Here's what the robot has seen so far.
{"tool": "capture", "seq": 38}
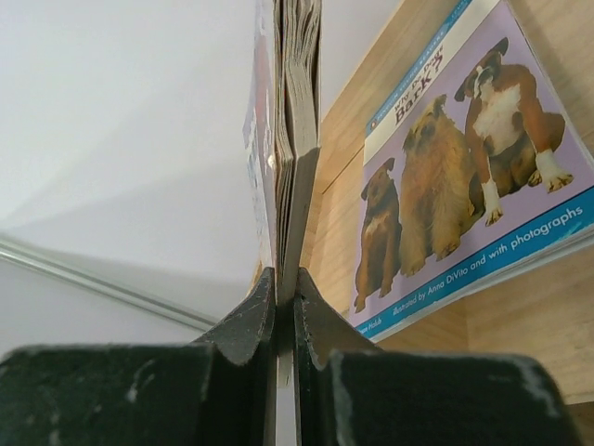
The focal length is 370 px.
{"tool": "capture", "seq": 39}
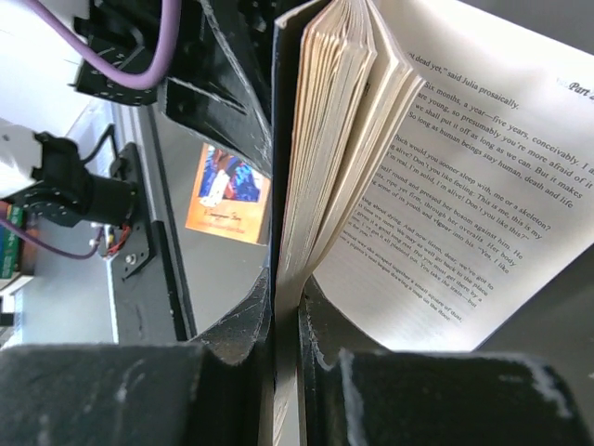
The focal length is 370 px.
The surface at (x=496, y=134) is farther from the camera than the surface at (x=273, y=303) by 4.4 inches.
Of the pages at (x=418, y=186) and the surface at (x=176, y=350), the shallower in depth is the surface at (x=176, y=350).
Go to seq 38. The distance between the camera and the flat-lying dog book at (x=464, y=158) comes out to 7.2 inches.
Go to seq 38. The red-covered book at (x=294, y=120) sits 3.9 inches from the camera.
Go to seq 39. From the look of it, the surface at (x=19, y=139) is 14.5 inches from the camera.
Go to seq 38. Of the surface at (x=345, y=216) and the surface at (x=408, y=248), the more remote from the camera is the surface at (x=345, y=216).
